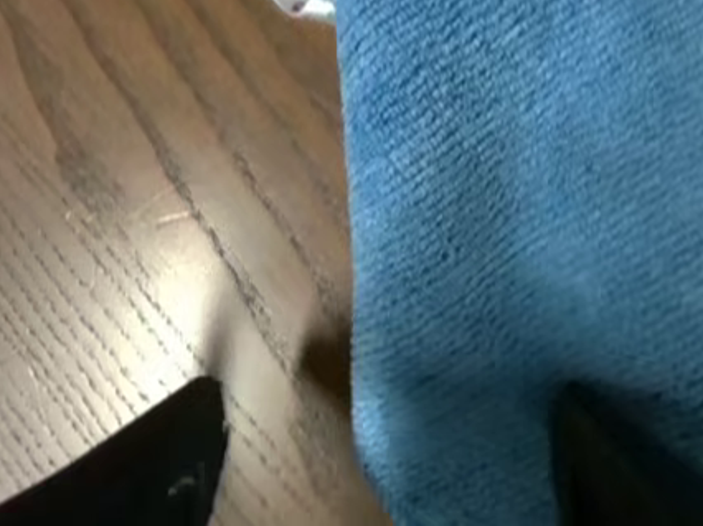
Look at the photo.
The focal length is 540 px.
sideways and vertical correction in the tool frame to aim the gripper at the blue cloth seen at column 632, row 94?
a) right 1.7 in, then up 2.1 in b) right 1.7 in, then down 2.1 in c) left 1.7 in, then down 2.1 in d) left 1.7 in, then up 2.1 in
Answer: a) right 1.7 in, then up 2.1 in
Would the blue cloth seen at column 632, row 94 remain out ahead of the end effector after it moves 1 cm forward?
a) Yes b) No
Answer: a) Yes
